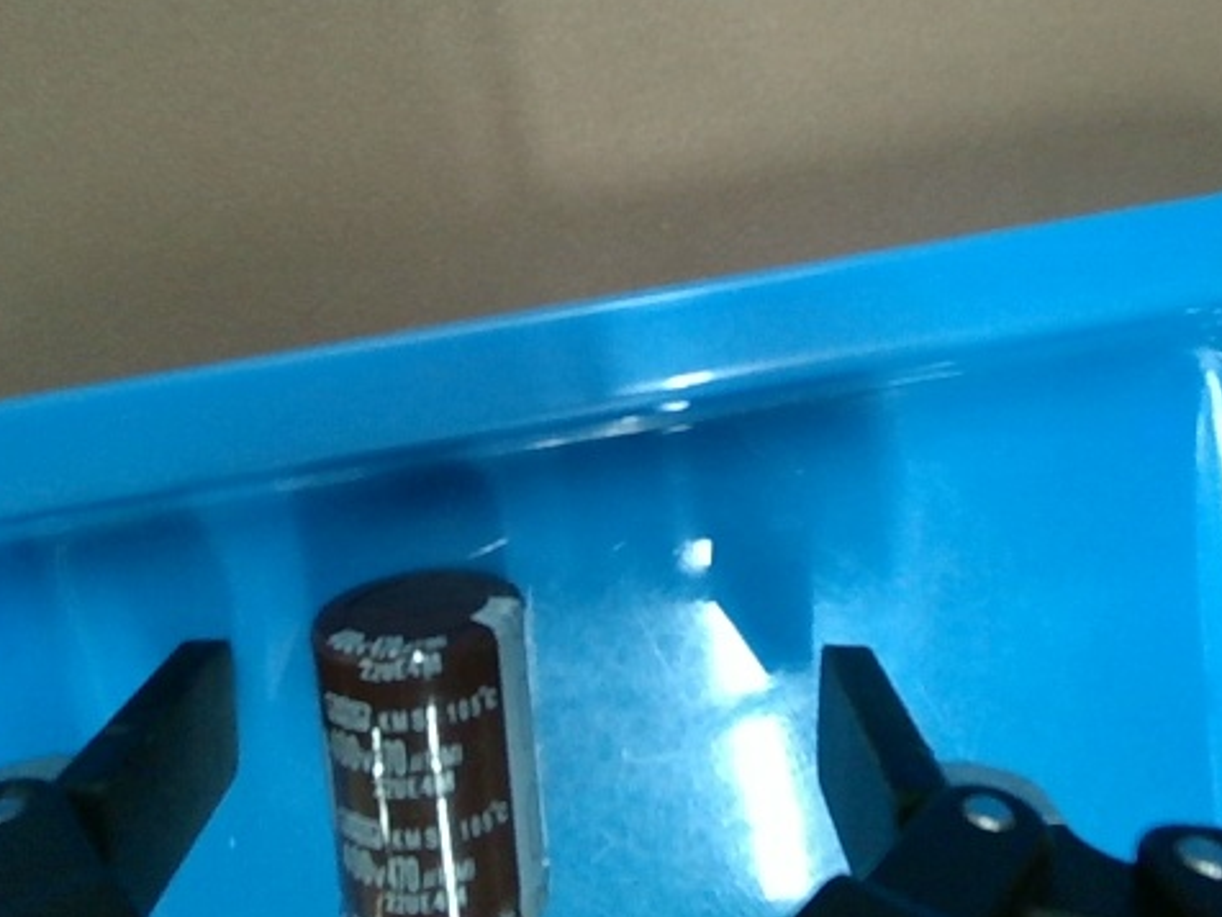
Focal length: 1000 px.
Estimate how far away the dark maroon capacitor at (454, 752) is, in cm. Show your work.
Physical size: about 2.7 cm
Edge pixels: (328, 763), (533, 746)
Size in the image = sqrt((533 - 328)^2 + (763 - 746)^2) = 206 px
Depth = focal length * physical size / size in the image = 1000 * 2.7 / 206 = 13.1 cm
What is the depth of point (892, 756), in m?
0.119
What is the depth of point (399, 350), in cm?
12.0
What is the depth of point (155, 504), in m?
0.150
